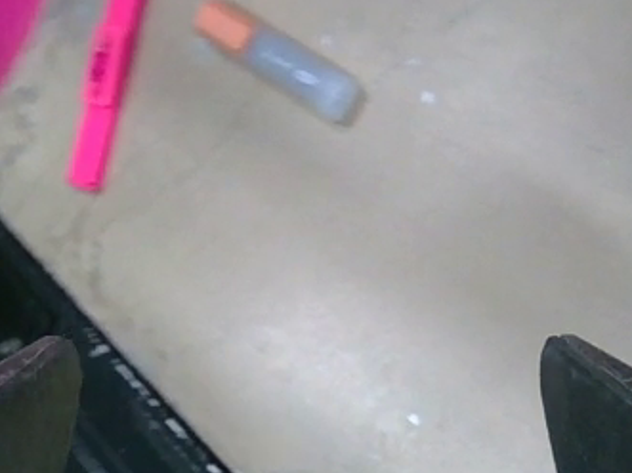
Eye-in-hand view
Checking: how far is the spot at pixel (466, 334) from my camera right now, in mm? approx. 410 millimetres
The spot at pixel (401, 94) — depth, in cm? approx. 44.1 centimetres
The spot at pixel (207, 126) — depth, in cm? approx. 50.0 centimetres
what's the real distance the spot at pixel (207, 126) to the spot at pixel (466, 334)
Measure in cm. approx. 20.2 centimetres
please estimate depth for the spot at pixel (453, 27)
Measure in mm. approx. 431 millimetres
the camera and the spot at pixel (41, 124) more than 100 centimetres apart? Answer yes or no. no
